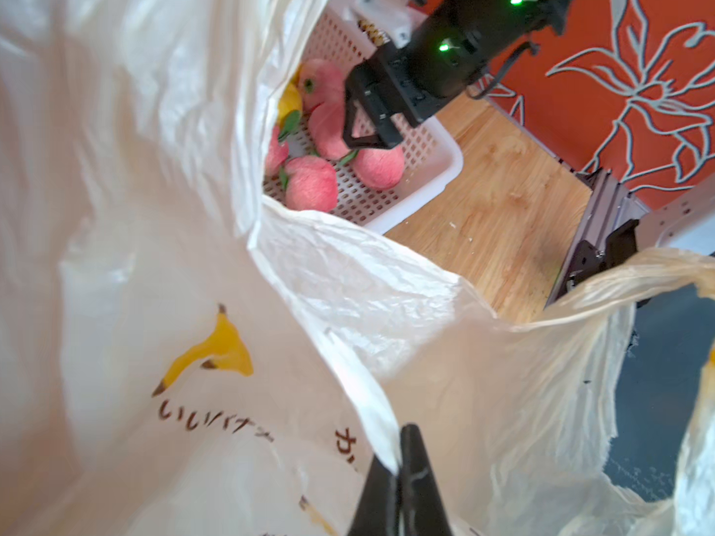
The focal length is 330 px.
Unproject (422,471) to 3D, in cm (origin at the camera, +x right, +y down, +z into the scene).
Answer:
(1.5, 4.3, 7.6)

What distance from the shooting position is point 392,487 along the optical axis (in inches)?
2.88

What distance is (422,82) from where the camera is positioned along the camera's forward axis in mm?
260

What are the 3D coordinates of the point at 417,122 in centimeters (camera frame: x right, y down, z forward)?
(5.1, -11.4, 26.6)

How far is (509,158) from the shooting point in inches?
22.29

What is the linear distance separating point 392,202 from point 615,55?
18.48 inches

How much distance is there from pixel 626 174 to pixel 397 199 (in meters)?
0.519

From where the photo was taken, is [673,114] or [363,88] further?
[673,114]

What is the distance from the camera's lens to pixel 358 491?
0.312 ft

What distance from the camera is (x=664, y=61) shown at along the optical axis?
0.464 metres

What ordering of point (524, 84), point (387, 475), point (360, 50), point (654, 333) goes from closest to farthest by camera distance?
point (387, 475) → point (360, 50) → point (654, 333) → point (524, 84)

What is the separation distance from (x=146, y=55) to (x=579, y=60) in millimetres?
715

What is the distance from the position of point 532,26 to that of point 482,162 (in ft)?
1.169

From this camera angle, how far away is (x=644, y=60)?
1.575 ft

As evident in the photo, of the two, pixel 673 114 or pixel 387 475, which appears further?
pixel 673 114

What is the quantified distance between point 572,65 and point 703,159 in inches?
11.10

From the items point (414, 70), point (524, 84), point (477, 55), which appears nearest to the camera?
point (477, 55)

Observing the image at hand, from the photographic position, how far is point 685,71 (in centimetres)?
45.4

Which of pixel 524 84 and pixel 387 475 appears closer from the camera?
pixel 387 475

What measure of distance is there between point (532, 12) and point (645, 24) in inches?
18.67

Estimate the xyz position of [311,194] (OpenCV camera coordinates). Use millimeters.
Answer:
(-49, -79, 380)

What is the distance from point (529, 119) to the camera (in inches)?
26.19

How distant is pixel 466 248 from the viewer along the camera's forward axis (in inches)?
18.56
